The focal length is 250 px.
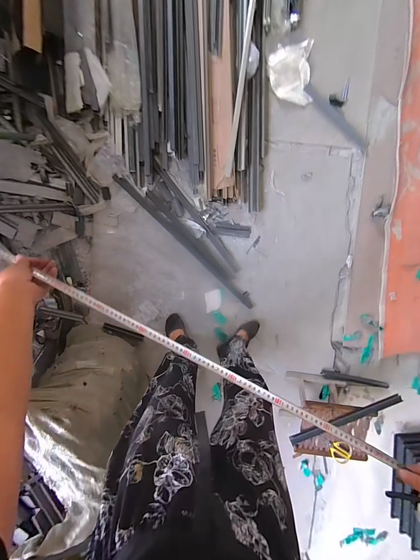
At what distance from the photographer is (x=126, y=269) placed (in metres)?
1.22

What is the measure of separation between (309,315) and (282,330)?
0.17m

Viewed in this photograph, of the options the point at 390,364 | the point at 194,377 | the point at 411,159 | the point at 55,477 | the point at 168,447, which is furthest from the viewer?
the point at 390,364

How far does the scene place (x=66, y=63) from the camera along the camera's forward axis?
3.401ft

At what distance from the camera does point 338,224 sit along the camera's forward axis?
128.7cm

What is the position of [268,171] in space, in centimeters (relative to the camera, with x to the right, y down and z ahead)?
(28.5, -52.6, 120.9)

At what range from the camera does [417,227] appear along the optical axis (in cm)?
130.9

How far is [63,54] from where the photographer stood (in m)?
1.05

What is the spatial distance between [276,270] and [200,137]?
0.72 metres

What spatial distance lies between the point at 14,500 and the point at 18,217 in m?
1.19

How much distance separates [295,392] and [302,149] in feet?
4.02

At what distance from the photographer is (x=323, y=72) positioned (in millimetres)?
1248

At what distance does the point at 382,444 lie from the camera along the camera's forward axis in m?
1.36

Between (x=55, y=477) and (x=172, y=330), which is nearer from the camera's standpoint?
(x=55, y=477)

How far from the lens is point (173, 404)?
0.63 m

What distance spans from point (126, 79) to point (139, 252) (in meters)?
0.75

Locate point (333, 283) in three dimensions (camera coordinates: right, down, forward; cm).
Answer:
(65.3, 2.0, 131.8)

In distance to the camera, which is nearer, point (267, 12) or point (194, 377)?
point (194, 377)

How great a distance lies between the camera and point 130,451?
518 millimetres

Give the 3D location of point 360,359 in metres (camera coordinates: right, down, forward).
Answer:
(0.827, 0.434, 1.365)

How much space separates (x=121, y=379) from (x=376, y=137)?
160.0cm

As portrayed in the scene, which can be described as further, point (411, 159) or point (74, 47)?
point (411, 159)

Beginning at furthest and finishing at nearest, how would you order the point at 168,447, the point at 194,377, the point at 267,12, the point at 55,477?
the point at 267,12, the point at 194,377, the point at 55,477, the point at 168,447
